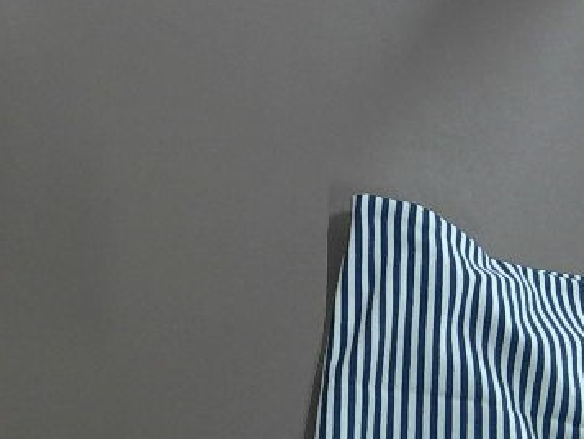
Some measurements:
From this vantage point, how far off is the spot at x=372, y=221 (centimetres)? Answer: 36.3
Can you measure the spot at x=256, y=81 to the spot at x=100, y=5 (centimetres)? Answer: 8.5
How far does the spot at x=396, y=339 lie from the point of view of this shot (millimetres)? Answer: 347
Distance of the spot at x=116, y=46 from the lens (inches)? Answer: 14.4
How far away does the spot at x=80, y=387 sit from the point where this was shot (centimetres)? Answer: 31.3
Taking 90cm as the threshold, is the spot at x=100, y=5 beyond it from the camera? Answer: Nope
